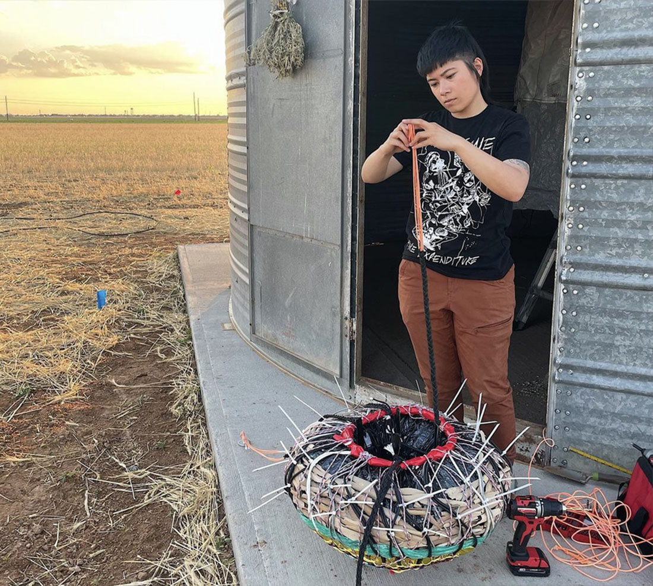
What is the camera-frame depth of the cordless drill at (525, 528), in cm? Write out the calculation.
Opposite edges: (535, 496), (535, 576)
True size across the line of sight ~ 28.1 cm
Size in pixels = 576 - 496 = 80 px
Focal length ~ 650 px
Depth = focal length * true size / size in pixels = 650 * 28.1 / 80 = 228.3 cm
